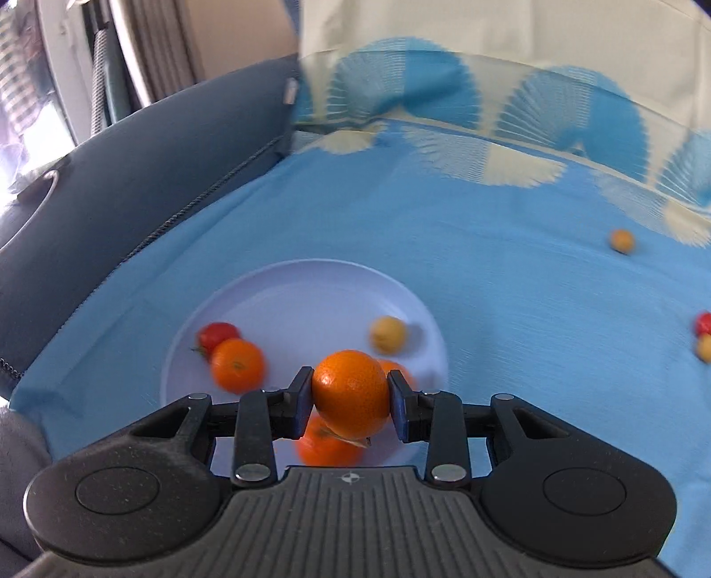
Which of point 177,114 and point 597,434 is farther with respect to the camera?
point 177,114

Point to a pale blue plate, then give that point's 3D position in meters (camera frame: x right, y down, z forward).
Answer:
(311, 294), at (-0.033, -0.004, 0.274)

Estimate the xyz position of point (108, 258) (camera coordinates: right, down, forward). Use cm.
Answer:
(-25.7, -4.3, 28.2)

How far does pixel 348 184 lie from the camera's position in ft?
1.335

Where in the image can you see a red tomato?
[217,336]

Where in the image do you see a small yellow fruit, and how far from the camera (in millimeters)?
[388,335], 226 millimeters

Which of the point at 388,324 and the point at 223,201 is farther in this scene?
the point at 223,201

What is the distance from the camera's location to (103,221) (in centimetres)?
26.9

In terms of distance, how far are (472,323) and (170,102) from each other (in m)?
0.477

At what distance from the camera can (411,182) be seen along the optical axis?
0.396 m

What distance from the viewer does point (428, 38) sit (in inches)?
15.21

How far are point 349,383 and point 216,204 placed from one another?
330 mm

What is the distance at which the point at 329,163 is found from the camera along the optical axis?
452 mm

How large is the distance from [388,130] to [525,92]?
0.231m

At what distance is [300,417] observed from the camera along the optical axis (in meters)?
0.099

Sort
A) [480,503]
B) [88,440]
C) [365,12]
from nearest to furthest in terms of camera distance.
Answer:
[480,503], [88,440], [365,12]

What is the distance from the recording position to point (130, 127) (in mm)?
308

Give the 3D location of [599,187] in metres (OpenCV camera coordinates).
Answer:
(0.351, -0.156, 0.356)

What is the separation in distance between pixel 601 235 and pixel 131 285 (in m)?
0.515

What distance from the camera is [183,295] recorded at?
290mm
